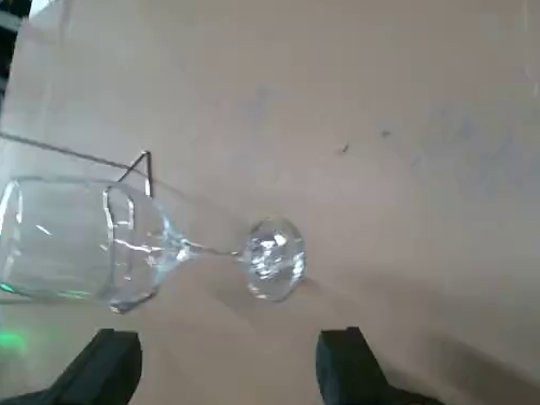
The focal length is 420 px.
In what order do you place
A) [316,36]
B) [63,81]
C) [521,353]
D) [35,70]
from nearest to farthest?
[521,353] < [316,36] < [63,81] < [35,70]

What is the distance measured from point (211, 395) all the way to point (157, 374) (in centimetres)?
10.4

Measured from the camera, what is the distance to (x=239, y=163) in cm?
40.7

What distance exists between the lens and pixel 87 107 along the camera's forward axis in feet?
2.66

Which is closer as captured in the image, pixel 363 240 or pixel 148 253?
pixel 148 253

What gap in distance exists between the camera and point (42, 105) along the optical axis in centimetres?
111.0

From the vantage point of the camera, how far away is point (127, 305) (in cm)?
53.7

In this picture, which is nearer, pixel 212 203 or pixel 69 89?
pixel 212 203

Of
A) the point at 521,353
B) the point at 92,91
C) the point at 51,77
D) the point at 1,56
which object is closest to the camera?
the point at 521,353

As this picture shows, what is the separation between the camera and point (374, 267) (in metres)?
0.28

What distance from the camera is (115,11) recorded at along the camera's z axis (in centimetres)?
76.9

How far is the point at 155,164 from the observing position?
0.55 metres

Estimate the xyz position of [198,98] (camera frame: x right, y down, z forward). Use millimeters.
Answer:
(-83, -121, 487)

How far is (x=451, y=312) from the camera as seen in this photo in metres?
0.23

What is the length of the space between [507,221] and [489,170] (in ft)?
0.10

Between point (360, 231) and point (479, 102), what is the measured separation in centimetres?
10.7

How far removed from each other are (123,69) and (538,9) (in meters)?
0.62

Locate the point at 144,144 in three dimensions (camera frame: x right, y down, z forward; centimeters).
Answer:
(-17.5, -8.0, 57.8)

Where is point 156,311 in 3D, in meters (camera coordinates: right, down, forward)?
(-0.132, 0.128, 0.480)

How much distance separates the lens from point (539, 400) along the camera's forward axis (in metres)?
0.20

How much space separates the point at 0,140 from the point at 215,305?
154.5 cm

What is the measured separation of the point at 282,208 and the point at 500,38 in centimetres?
19.1

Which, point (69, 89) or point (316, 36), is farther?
point (69, 89)
